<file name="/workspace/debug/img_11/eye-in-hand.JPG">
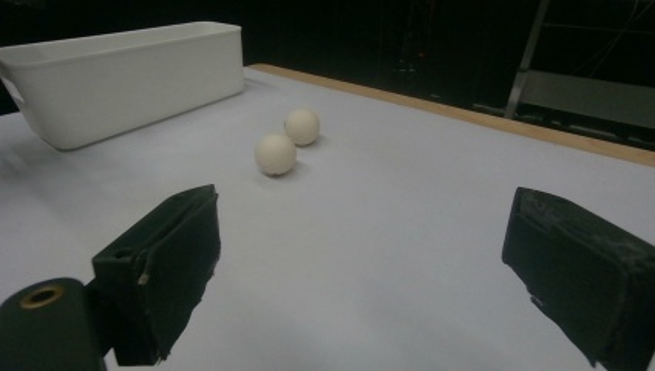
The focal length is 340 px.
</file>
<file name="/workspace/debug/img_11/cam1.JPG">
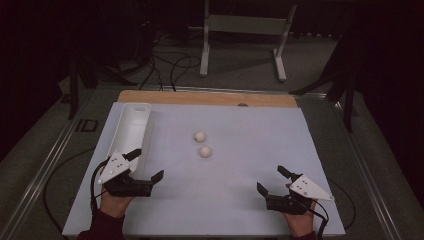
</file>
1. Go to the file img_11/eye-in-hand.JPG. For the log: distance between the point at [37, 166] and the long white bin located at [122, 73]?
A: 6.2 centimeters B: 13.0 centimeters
B: 13.0 centimeters
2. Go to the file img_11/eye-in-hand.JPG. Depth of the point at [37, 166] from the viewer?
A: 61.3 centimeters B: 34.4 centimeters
B: 34.4 centimeters
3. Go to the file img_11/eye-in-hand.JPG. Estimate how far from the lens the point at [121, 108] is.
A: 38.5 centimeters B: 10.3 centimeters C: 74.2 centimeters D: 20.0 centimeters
A: 38.5 centimeters
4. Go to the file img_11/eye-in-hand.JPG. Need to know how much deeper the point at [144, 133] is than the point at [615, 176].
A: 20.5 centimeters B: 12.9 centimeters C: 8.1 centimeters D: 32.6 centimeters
C: 8.1 centimeters
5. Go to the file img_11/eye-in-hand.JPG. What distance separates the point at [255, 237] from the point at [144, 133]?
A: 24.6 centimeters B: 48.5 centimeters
A: 24.6 centimeters
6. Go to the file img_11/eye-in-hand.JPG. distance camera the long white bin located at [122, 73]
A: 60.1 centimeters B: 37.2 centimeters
B: 37.2 centimeters
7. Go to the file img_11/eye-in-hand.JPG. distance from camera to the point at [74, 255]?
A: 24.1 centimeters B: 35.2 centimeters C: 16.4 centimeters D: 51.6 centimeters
A: 24.1 centimeters
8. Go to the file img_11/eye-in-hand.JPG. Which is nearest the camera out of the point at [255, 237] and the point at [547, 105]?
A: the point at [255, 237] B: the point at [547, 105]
A: the point at [255, 237]
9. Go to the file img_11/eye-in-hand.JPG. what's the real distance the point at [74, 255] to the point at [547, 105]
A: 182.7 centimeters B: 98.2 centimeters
A: 182.7 centimeters
